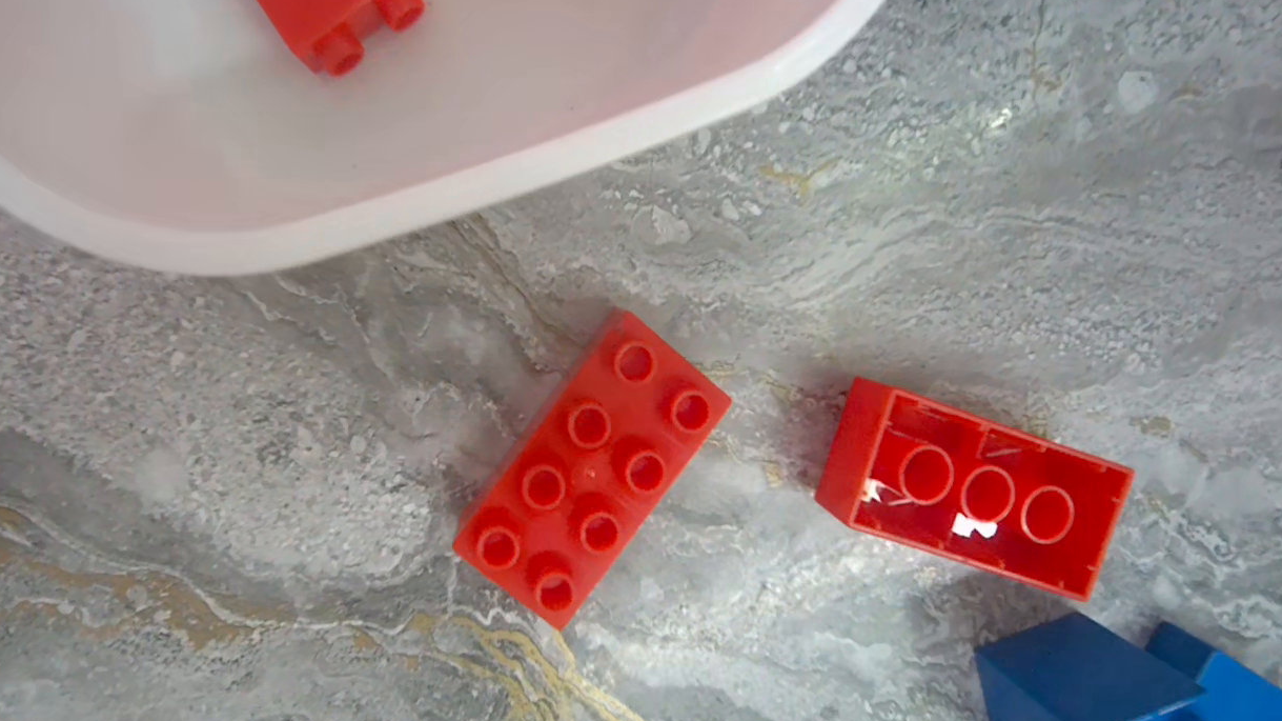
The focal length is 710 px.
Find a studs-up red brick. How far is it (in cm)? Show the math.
Location: (590, 468)
Endpoints: (502, 588), (677, 354)
Span in pixels = √((677 - 502)² + (588 - 354)²) = 292 px
Actual span ≈ 6.3 cm
Depth = focal length × actual span / span in pixels = 710 × 6.3 / 292 = 15.3 cm
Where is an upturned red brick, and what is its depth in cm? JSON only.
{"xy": [974, 489], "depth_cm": 16.8}
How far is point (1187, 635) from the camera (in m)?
0.191
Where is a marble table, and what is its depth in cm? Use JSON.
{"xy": [22, 507], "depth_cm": 16.7}
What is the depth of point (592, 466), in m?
0.159
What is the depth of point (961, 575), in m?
0.191
